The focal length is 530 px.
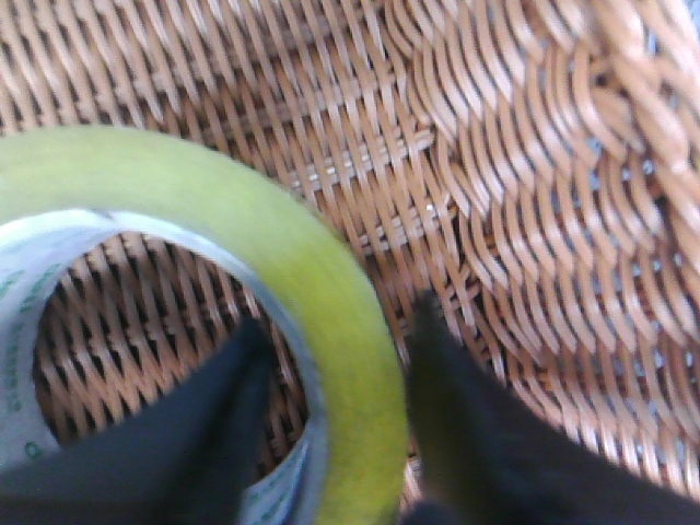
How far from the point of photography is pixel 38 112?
6.04 inches

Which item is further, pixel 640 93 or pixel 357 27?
pixel 357 27

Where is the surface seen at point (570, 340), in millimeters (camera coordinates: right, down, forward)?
(53, 25, 132)

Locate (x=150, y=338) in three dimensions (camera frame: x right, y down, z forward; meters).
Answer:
(-0.057, 0.029, 0.154)

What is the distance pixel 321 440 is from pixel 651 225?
76 mm

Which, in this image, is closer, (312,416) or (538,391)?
(312,416)

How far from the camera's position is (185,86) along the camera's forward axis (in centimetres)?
15.1

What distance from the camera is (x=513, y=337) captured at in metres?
0.15

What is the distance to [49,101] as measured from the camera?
15.1 cm

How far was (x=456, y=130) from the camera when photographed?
0.14m

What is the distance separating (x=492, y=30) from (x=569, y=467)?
92 mm

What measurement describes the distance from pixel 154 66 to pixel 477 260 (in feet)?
0.34

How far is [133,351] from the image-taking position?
0.510 ft

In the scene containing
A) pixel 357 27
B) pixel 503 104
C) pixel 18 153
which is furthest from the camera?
pixel 357 27

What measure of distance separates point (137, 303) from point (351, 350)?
82mm

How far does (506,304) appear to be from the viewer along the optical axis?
14.3cm

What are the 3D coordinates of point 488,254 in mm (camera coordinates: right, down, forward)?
(37, 4, 144)

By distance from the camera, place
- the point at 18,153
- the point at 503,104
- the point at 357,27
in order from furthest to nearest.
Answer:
the point at 357,27 > the point at 503,104 > the point at 18,153

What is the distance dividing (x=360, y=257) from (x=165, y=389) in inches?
2.62

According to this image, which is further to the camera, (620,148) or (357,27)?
(357,27)

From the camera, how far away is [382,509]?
10.1 centimetres

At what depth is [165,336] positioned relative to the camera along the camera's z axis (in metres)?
0.15

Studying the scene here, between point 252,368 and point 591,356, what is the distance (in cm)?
8.0
